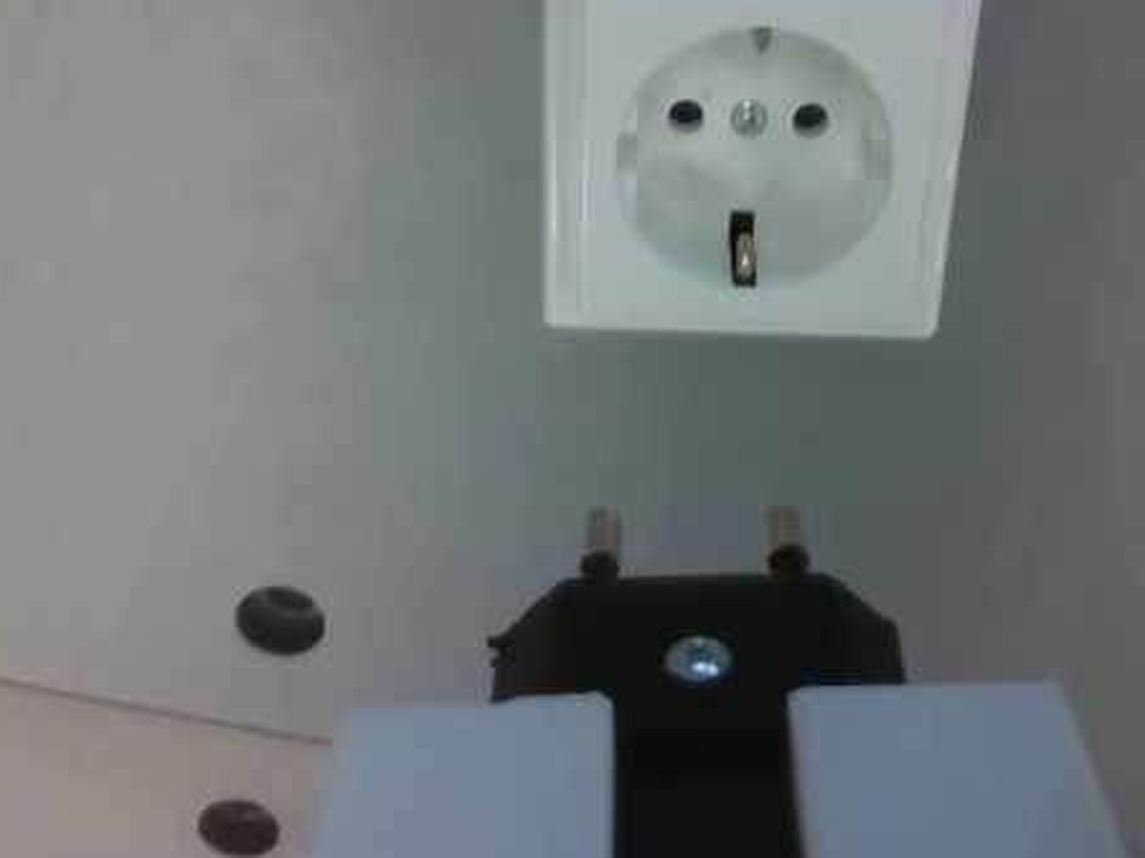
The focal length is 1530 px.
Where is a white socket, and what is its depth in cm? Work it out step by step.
Position in the image: (762, 24)
Opposite edges: (546, 91), (962, 101)
Size in pixels = sqrt((962 - 546)^2 + (101 - 91)^2) = 416 px
Physical size: about 5.8 cm
Distance = focal length * physical size / size in pixels = 1530 * 5.8 / 416 = 21.3 cm
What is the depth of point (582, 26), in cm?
20.8
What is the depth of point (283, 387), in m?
0.294
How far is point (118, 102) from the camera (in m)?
0.268
